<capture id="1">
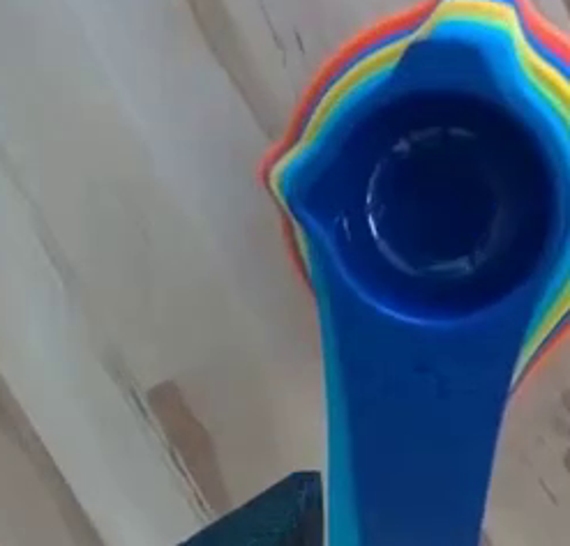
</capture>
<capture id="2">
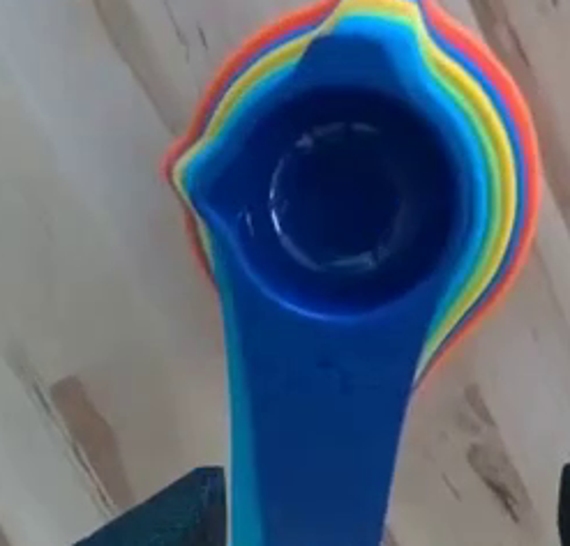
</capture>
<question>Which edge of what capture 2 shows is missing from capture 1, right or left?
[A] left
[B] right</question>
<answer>B</answer>
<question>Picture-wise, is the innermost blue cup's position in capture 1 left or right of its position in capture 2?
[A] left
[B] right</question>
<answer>B</answer>
